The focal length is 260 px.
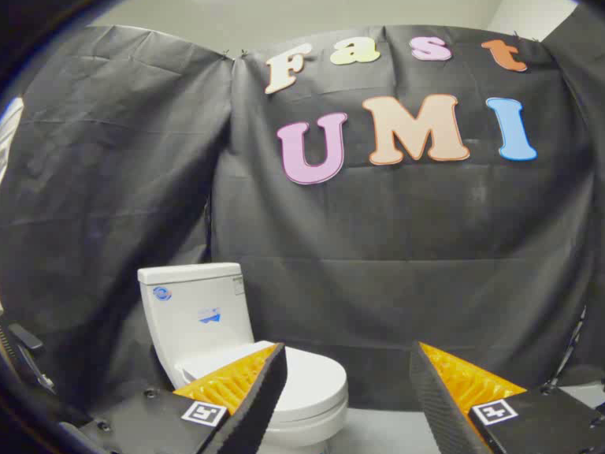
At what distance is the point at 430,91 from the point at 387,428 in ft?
4.63

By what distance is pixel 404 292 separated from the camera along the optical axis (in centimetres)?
77.8

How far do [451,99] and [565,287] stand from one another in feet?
2.85

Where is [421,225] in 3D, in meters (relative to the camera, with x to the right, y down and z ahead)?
(0.381, -0.009, 0.767)

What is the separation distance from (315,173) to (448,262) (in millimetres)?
599

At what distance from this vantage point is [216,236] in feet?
3.64

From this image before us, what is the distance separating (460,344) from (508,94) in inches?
42.99

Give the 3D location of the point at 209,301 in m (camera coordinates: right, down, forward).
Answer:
(-0.312, 0.263, 0.767)

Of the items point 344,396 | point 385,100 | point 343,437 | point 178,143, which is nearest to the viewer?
point 344,396

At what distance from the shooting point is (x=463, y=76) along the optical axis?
691 mm

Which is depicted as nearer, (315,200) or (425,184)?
(425,184)

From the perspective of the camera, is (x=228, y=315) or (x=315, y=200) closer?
(x=228, y=315)

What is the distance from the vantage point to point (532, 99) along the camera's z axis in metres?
0.56

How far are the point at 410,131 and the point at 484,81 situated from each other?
17.13 inches

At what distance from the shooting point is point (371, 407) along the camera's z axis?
777mm

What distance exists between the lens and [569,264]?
49.4 cm

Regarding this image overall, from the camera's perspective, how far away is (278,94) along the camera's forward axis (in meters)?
1.06

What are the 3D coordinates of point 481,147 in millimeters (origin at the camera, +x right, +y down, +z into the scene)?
(574, -325, 672)

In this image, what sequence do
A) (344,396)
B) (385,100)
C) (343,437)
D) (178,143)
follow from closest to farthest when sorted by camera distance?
(344,396)
(343,437)
(385,100)
(178,143)

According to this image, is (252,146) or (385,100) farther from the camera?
(252,146)

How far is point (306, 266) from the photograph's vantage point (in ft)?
3.11

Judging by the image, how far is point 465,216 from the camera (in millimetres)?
701

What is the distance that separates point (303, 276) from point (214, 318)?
37.2 cm
